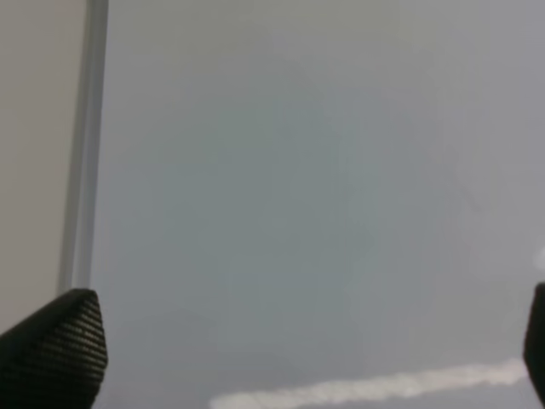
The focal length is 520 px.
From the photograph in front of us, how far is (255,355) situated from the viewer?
39.5 cm

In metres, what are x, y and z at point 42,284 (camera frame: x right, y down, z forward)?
(-0.181, 0.065, 0.412)

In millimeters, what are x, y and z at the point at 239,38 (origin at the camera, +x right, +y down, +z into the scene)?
(-31, -156, 500)

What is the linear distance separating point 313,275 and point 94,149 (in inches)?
8.71

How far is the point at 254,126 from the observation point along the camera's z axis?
0.465 metres

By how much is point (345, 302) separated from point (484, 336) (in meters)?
0.110

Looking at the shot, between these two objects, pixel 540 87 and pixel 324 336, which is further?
pixel 540 87

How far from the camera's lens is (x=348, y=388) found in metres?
0.389

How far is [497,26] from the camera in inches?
19.79

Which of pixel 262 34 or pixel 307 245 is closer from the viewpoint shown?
pixel 307 245

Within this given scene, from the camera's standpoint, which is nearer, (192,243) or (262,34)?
(192,243)

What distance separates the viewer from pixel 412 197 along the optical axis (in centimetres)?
44.1

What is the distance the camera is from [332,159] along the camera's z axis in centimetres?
45.3

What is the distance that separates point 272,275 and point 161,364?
108 mm

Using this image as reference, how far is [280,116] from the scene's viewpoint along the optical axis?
1.538 ft

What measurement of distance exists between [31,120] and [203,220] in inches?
7.12

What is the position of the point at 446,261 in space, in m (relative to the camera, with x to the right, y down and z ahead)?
(0.142, 0.048, 0.423)

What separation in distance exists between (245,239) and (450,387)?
0.192m

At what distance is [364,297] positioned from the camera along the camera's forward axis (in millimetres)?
412

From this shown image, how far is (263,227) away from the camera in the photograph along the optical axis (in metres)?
0.431

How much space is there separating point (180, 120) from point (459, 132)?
0.249m
